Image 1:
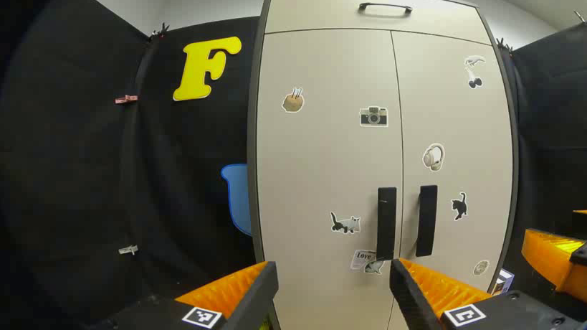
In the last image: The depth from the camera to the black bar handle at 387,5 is 344 millimetres.
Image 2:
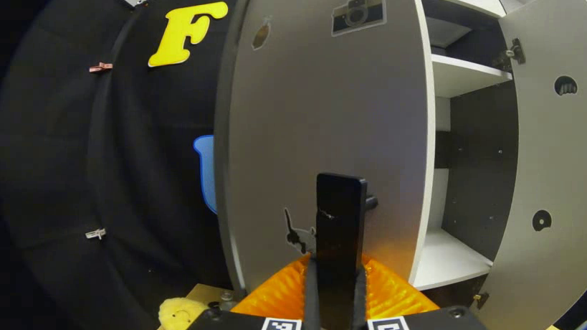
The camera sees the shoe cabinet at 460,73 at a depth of 318 millimetres.
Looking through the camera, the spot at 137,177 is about 713 millimetres away.
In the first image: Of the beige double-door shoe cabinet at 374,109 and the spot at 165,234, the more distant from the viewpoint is the spot at 165,234.
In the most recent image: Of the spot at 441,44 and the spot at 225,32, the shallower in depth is the spot at 441,44.
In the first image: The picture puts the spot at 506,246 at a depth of 302 millimetres.
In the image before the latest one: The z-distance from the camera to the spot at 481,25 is 295 millimetres.
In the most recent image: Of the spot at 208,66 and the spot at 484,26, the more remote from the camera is the spot at 208,66.
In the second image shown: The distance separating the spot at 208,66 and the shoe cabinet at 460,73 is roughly 722 millimetres.
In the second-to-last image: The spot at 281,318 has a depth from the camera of 416 millimetres.
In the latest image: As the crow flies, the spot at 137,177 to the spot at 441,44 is 1130 millimetres.
